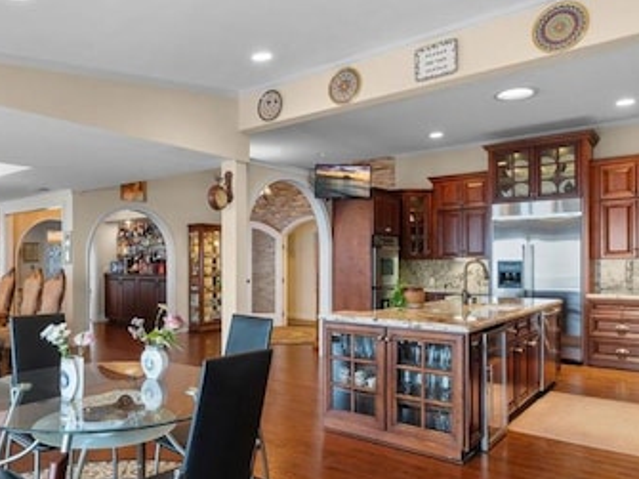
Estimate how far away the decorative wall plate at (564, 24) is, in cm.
312.5
